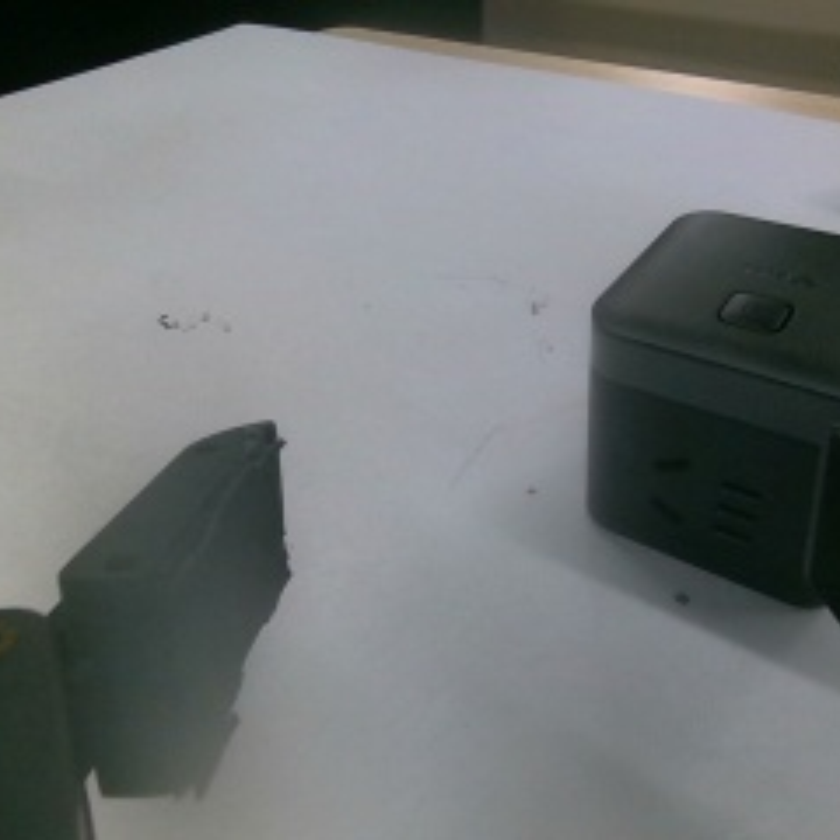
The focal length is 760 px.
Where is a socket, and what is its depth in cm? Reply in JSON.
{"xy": [761, 383], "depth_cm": 13.4}
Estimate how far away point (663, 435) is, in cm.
15.3
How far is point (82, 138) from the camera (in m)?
0.43
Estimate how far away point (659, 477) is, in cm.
16.0
